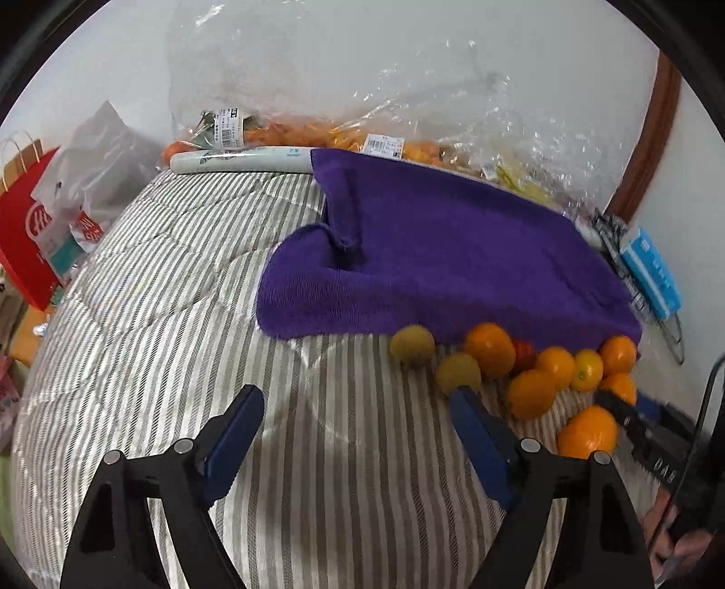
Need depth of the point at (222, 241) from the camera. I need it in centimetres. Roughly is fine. 21 centimetres from the camera.
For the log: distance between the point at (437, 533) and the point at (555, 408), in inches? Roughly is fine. Around 5 inches, point to point.
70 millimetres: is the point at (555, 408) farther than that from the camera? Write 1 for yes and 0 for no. 1
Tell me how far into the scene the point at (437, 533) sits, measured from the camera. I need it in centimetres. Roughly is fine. Somewhere near 10 centimetres.
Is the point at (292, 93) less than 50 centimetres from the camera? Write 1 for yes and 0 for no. 1
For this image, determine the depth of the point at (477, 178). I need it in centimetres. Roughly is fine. Looks like 32 centimetres.
